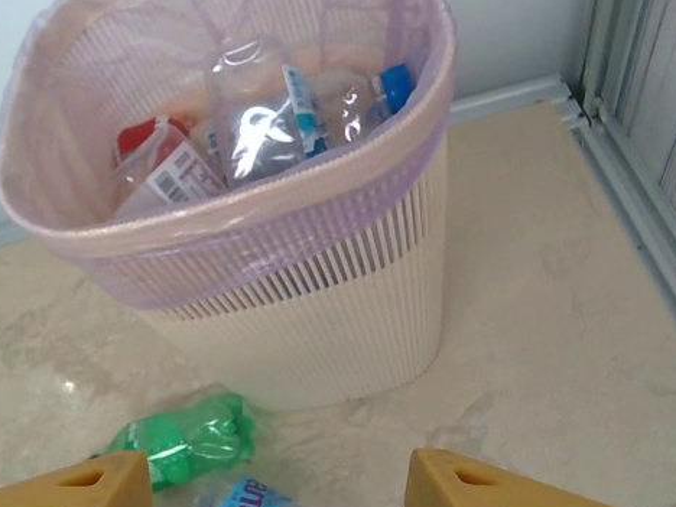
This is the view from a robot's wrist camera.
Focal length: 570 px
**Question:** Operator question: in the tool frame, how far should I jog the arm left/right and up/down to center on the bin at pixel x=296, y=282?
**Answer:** Right: 0.3 inches and down: 2.9 inches

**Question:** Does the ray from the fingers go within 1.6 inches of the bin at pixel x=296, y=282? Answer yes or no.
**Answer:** No

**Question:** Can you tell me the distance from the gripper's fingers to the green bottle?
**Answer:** Around 15.0 inches

